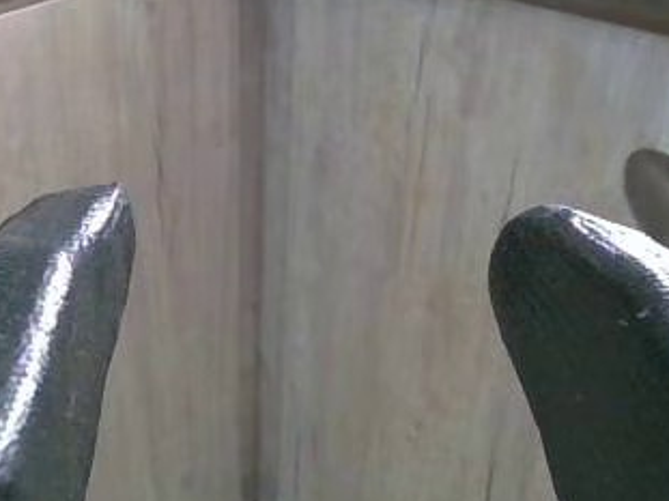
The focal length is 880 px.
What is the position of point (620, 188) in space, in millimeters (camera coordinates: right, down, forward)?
(186, -42, 591)

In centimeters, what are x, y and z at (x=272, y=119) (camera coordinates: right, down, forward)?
(-5.6, -11.4, 75.3)

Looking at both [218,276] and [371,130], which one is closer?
[371,130]

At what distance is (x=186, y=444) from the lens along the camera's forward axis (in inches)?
34.65

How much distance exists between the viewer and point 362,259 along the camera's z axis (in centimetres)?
76.8

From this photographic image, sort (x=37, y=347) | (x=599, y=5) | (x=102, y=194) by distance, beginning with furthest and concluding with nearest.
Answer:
(x=599, y=5) → (x=102, y=194) → (x=37, y=347)

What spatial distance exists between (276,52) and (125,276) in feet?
2.083

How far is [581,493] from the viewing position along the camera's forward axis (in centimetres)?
8.7

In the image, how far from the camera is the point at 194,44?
2.141ft

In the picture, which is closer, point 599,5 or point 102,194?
point 102,194

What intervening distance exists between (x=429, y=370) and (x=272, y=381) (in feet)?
0.677

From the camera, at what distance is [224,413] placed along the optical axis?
0.920 m

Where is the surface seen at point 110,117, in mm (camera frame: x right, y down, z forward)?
(-162, -95, 611)

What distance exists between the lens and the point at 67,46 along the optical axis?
553mm

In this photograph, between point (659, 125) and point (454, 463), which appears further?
point (454, 463)

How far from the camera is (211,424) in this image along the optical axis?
908mm

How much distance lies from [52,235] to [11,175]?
1.691 feet

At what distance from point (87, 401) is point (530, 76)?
1.799ft

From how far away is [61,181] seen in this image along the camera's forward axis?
596 mm

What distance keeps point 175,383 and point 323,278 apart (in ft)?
0.558

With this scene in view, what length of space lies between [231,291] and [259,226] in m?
0.067

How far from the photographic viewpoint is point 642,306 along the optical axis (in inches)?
3.06

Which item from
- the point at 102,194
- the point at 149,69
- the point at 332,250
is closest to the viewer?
the point at 102,194
